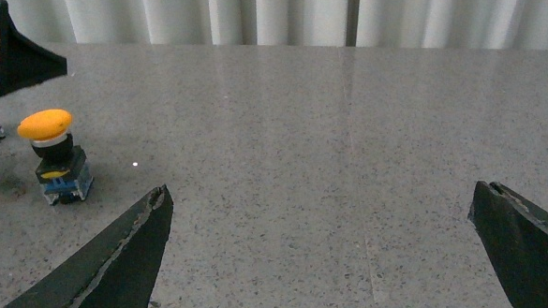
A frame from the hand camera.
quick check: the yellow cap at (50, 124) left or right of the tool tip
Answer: left
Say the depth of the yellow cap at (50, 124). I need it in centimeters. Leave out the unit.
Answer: 29.4
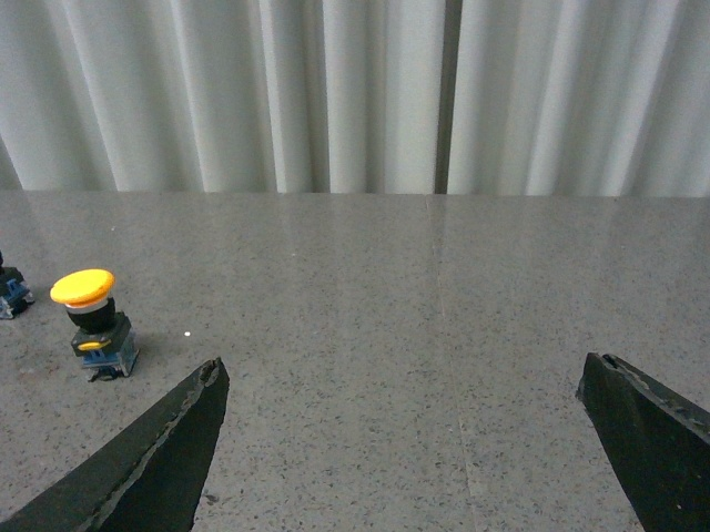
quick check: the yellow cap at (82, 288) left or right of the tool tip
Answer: left
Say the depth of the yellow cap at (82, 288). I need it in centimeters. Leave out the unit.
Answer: 29.4
